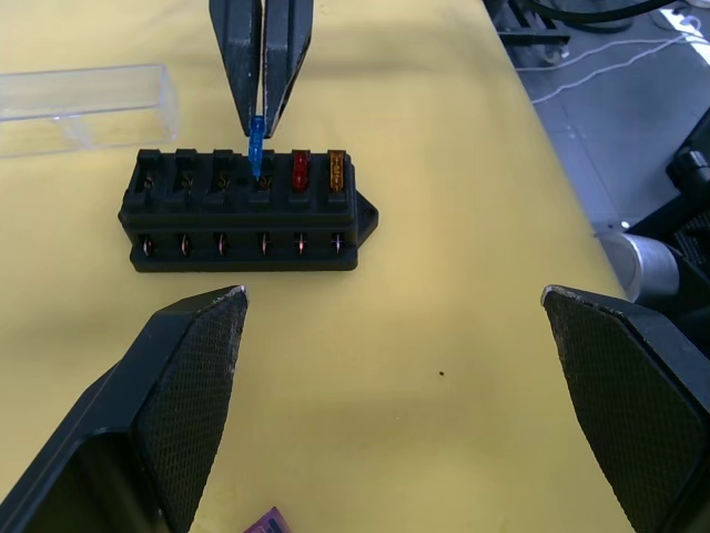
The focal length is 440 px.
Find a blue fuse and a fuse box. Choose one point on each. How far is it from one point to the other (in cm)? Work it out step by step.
Blue fuse: at (257, 121), depth ≈ 15.1 cm
Fuse box: at (198, 213), depth ≈ 16.6 cm
Difference across the image ≈ 4.0 cm
Depth difference = 16.6 − 15.1 = 1.5 cm
Total distance = √(difference across the image² + depth difference²) = √(4.0² + 1.5²) = 4.3 cm
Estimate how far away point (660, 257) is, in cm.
37.4
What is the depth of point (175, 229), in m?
0.170
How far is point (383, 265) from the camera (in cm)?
19.2
